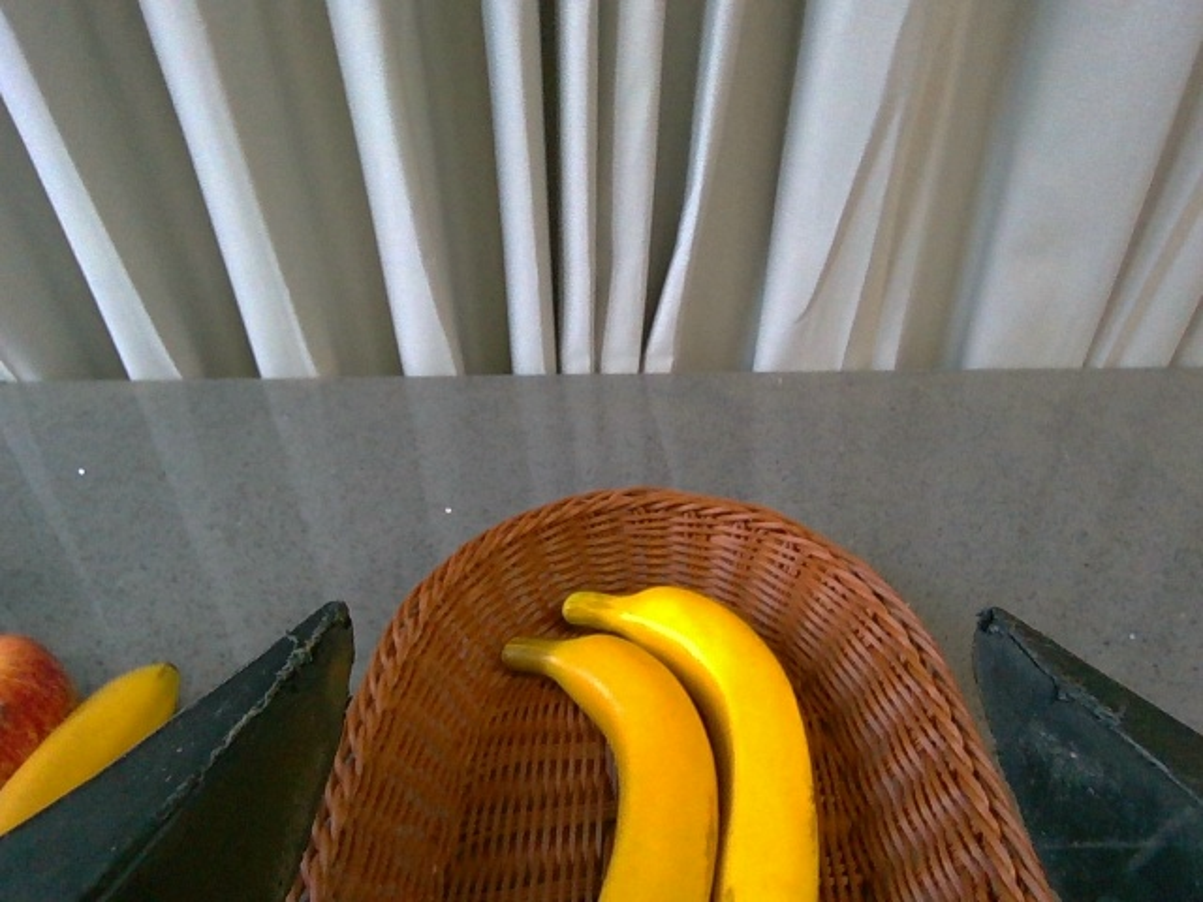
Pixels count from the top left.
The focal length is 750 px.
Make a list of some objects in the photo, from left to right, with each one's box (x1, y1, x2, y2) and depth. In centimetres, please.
white curtain: [0, 0, 1203, 380]; 62.5 cm
yellow banana: [0, 663, 179, 834]; 34.3 cm
brown wicker basket: [291, 489, 1055, 902]; 32.2 cm
yellow banana: [502, 635, 718, 902]; 25.6 cm
yellow banana: [562, 586, 820, 902]; 31.0 cm

